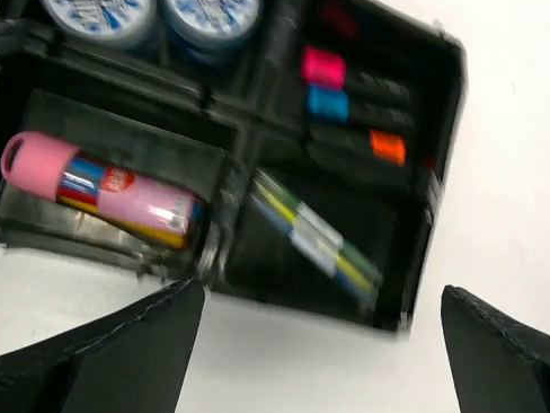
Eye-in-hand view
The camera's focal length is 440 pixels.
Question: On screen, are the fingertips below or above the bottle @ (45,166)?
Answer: below

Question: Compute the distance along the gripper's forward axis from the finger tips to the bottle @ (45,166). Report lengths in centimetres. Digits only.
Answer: 13.8

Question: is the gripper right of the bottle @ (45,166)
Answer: yes

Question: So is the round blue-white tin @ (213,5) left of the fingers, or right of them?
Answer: left

